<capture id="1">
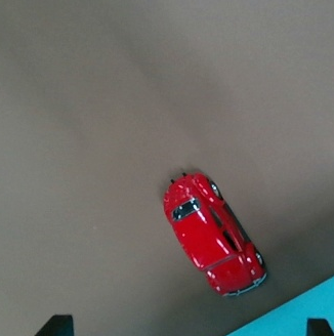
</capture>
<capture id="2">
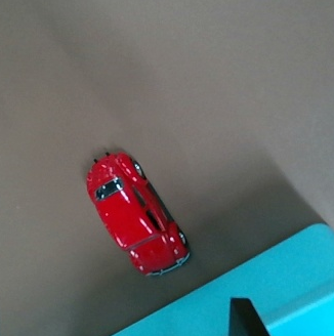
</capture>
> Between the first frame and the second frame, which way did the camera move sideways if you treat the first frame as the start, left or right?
right
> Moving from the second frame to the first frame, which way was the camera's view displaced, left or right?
left
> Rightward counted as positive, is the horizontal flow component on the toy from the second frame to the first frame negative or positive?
positive
